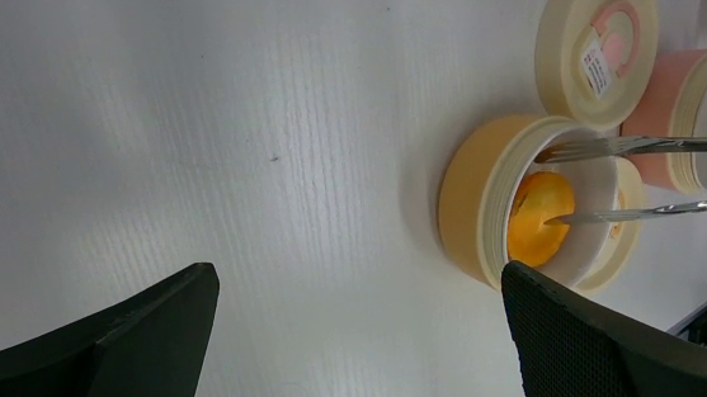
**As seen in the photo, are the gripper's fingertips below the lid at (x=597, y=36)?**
yes

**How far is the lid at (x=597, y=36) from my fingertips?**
285 mm

